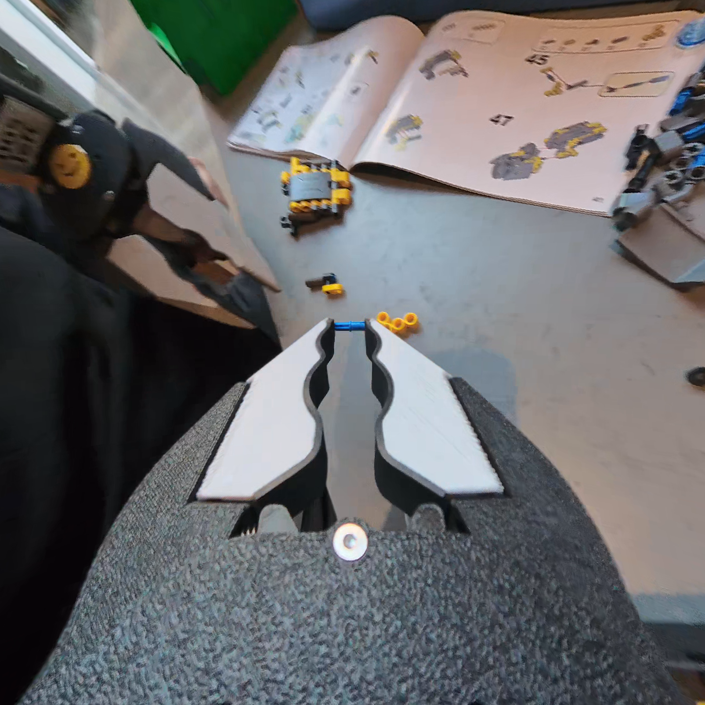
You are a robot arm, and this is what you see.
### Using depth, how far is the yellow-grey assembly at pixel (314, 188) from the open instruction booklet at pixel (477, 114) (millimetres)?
121

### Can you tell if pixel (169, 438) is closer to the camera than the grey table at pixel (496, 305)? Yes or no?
No

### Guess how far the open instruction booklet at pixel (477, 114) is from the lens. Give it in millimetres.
197

